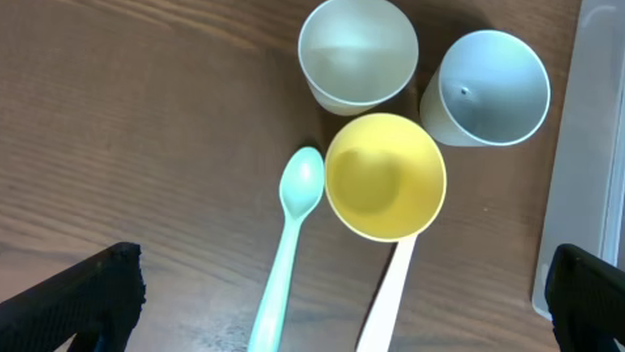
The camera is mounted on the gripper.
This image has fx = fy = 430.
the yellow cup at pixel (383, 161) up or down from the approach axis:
Down
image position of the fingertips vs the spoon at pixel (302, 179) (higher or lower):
Lower
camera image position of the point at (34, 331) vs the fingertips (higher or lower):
Lower
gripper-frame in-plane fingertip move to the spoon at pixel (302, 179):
2.7cm left; 11.5cm down
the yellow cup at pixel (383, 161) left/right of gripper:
Right
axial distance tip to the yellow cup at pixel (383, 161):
21.5cm
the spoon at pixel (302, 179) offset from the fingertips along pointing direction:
20.2cm
